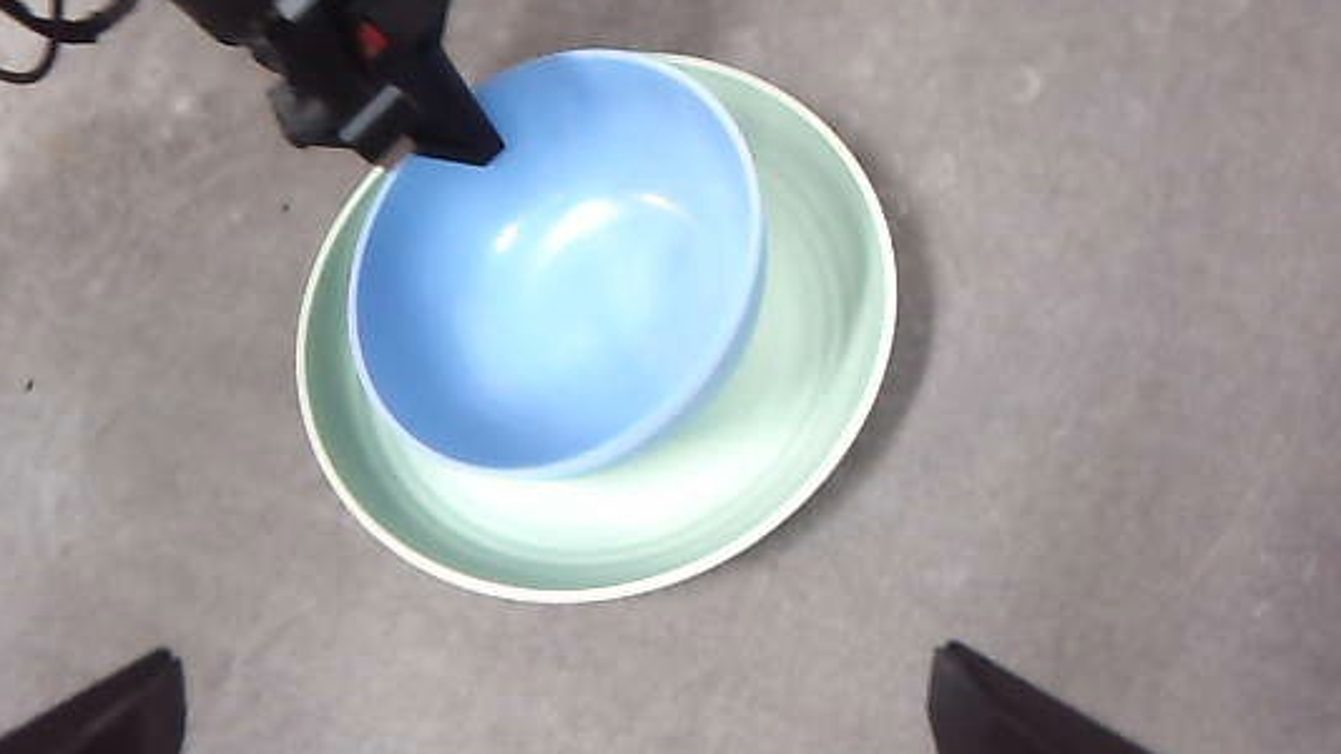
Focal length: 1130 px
> The bowl located at (x=556, y=295) is how far from the camera?
Maybe 394 mm.
> Exceeds 60 mm in width: the bowl located at (x=556, y=295)?
Yep
